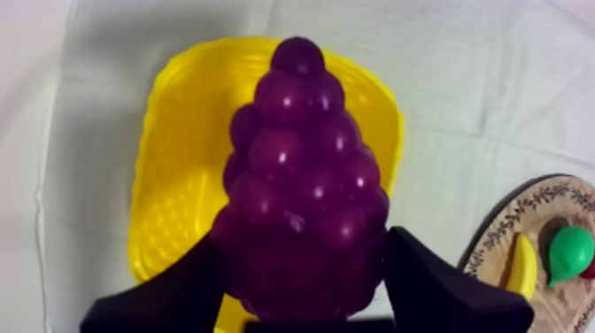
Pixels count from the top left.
- hey which is further back, pixel (585,117) or the yellow basket @ (173,186)
- Pixel (585,117)
- Which is the closer of the two, pixel (150,192) or pixel (548,189)?
- Pixel (150,192)
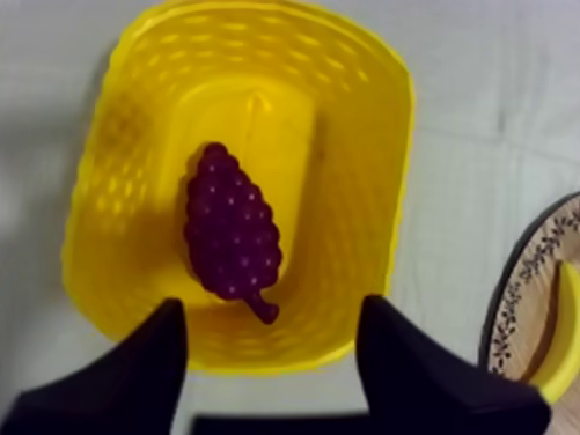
- hey which is further back, pixel (29,347) or pixel (381,167)
- Pixel (29,347)
- Which is the closer of the two, the yellow basket @ (359,140) or pixel (94,177)?
- Pixel (94,177)
